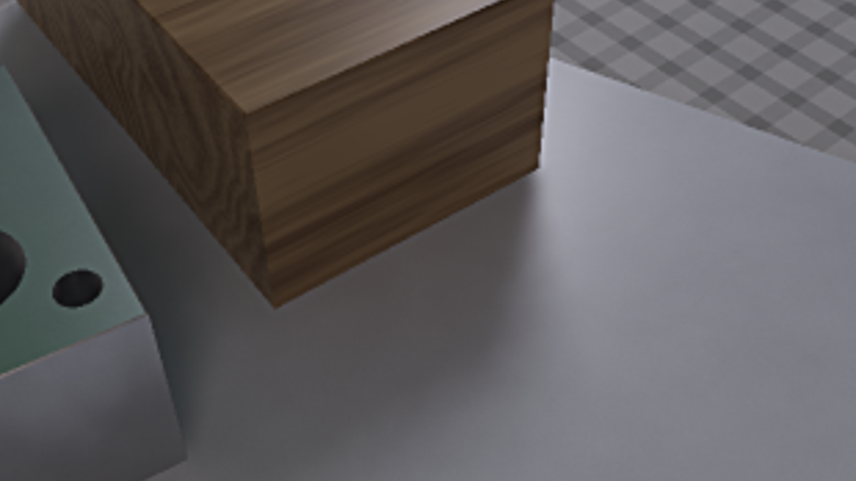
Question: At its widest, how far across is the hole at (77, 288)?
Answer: 0.013 meters

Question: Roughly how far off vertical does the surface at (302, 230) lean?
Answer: 0°

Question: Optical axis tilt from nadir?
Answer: 43°

